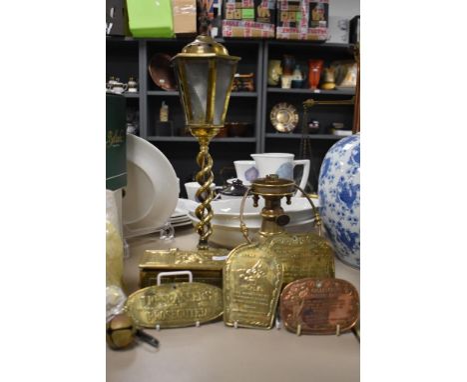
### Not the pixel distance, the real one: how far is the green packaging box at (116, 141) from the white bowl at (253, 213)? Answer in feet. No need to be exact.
1

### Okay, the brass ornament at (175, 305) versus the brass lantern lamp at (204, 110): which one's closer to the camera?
brass ornament

